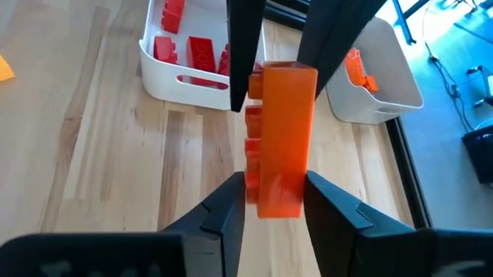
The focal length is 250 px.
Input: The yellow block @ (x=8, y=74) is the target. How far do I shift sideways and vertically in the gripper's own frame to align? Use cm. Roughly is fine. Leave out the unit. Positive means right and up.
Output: -25, 3
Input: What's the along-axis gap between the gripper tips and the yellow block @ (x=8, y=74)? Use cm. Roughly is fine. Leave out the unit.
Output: 16
